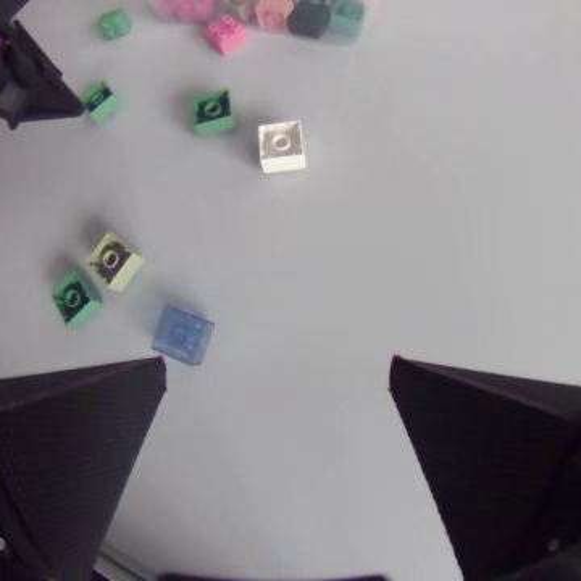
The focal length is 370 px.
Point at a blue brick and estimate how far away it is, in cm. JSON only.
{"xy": [184, 333], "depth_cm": 23.0}
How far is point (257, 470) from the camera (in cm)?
22.5
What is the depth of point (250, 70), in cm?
30.0
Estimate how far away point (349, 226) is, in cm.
25.6
